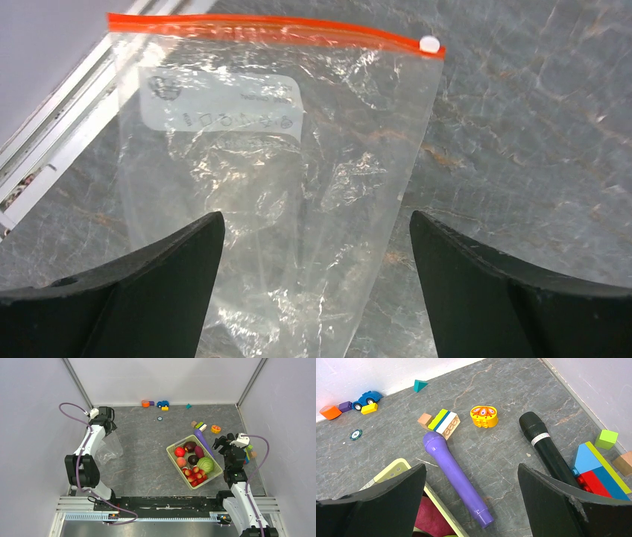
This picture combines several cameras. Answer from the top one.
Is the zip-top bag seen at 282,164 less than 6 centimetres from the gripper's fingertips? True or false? false
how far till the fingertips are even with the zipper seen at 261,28 about 19.1 centimetres
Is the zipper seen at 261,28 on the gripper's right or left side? left
